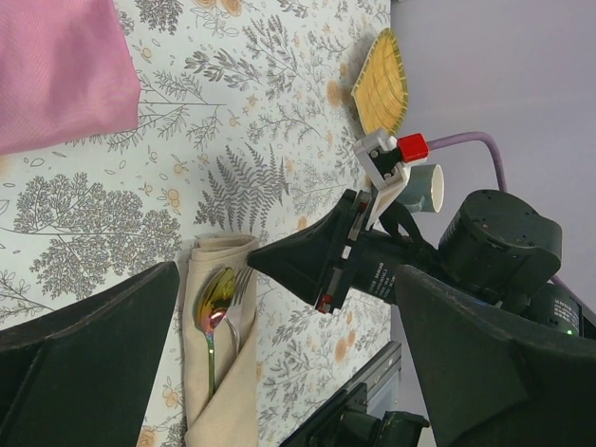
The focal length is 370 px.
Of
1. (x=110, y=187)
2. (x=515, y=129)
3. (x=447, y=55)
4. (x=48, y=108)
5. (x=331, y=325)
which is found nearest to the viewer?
(x=48, y=108)

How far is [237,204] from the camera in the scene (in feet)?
1.296

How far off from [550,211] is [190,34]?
655 millimetres

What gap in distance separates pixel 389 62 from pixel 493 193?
50.7 centimetres

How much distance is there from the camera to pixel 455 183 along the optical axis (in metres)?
0.750

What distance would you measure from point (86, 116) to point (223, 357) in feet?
0.802

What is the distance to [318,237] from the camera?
31.7 cm

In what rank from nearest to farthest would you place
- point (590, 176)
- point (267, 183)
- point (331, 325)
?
point (267, 183), point (331, 325), point (590, 176)

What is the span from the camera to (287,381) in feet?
1.582

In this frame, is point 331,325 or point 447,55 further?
point 447,55

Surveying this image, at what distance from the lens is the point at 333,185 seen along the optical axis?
56.9 centimetres

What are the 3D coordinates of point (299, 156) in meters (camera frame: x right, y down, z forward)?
(0.002, -0.088, 0.490)

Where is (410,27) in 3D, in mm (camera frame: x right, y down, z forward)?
(234, -409, 779)

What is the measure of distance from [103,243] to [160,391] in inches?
5.60

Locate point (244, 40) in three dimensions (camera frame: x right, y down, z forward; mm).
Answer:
(-57, -196, 397)

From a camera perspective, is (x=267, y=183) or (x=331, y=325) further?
(x=331, y=325)

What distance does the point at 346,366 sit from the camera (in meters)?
0.629

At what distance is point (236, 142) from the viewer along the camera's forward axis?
391 millimetres

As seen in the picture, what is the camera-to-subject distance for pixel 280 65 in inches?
17.74

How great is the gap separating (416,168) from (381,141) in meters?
0.402

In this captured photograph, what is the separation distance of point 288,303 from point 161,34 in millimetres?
328

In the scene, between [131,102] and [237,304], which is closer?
[131,102]

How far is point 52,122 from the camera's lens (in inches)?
8.97
